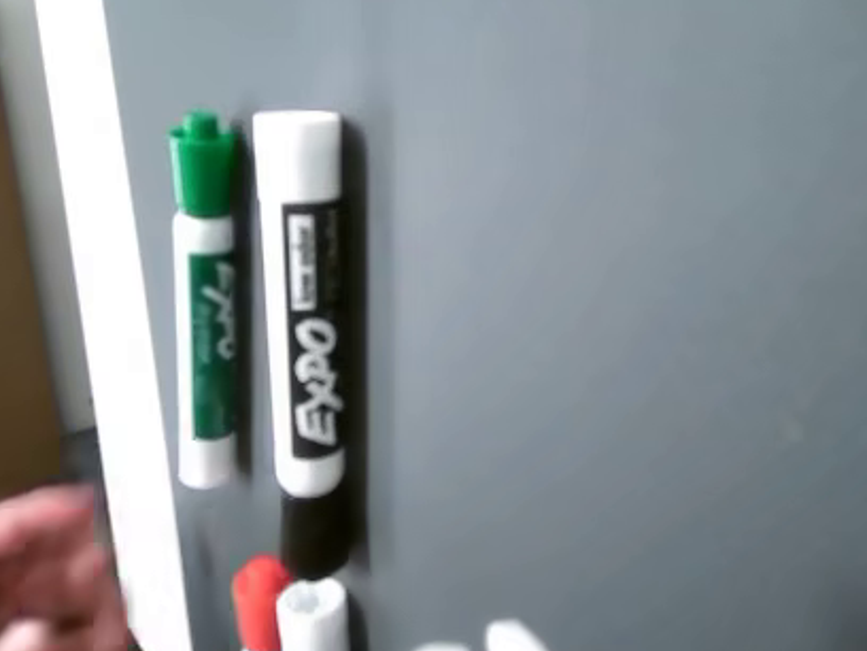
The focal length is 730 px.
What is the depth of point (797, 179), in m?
0.089
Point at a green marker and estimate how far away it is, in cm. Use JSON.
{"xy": [205, 147], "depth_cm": 20.7}
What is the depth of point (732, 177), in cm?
9.6
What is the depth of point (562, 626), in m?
0.139
